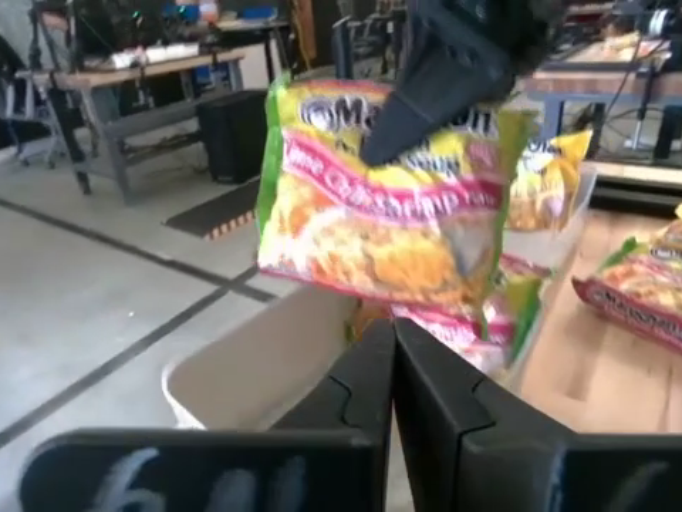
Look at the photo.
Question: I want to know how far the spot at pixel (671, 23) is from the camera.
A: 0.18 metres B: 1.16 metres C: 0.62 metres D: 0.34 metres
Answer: B

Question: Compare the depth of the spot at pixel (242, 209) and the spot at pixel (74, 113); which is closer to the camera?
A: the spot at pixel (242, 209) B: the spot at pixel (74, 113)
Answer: A

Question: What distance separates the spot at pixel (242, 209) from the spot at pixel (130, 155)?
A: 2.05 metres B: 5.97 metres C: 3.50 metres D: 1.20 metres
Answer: D

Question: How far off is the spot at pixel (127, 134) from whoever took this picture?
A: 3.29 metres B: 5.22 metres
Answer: A

